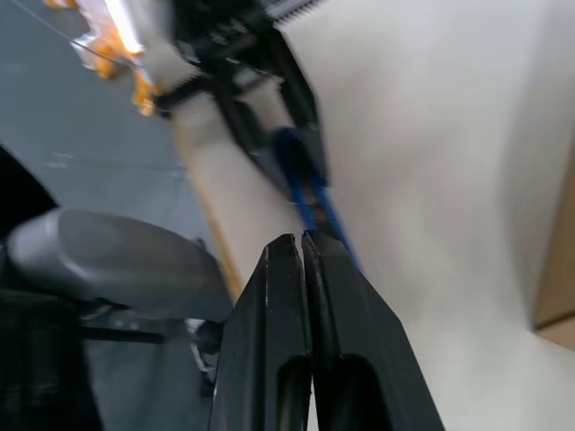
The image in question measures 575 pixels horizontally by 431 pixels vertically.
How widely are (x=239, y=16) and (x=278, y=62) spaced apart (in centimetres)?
2.5

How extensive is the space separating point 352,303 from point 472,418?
0.096 meters

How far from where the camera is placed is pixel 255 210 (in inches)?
6.71

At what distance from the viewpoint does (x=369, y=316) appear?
0.063m

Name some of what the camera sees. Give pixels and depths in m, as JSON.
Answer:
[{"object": "cutter", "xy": [311, 192], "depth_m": 0.159}, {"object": "box", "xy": [557, 261], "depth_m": 0.138}]

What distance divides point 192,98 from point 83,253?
186 millimetres

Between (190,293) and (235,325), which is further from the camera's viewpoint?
(190,293)

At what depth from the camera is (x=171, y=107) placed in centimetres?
19.2

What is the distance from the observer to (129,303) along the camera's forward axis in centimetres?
33.7

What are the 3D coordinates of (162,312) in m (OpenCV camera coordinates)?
(-0.129, 0.108, 0.383)

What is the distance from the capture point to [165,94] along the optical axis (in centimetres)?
18.9

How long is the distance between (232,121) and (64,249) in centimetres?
21.5

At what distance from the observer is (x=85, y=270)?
294mm

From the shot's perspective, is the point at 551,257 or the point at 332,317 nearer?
the point at 332,317

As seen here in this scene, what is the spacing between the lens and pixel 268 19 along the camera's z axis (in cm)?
14.9

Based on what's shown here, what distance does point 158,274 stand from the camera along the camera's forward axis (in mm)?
350

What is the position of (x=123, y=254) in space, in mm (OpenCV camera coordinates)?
(-144, 38, 322)
